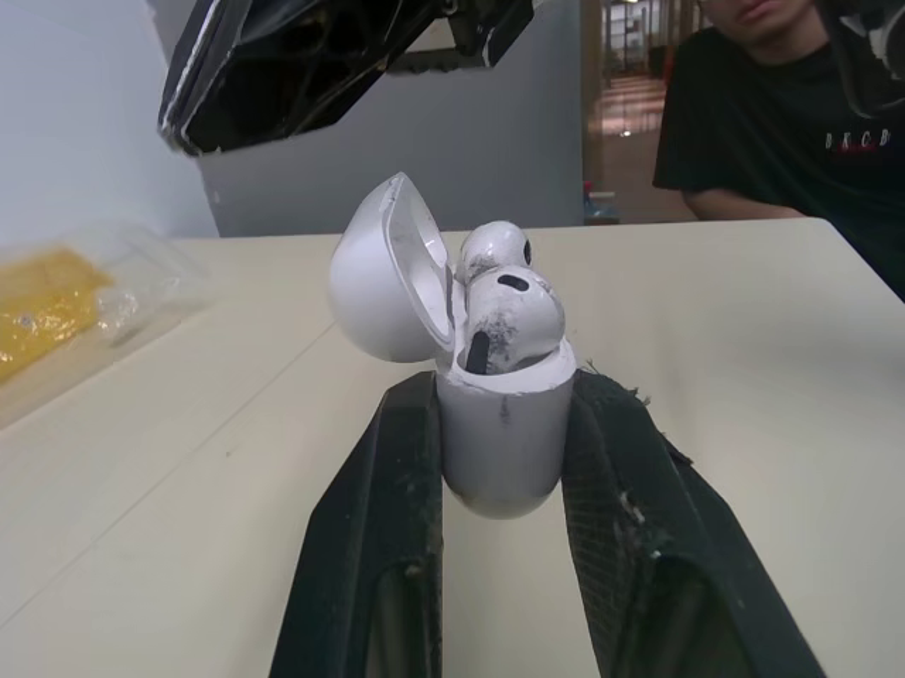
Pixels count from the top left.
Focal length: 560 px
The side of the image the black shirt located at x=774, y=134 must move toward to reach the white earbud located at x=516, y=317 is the left.
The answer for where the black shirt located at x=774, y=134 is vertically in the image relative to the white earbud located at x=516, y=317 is up.
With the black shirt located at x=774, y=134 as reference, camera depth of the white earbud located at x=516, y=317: closer.
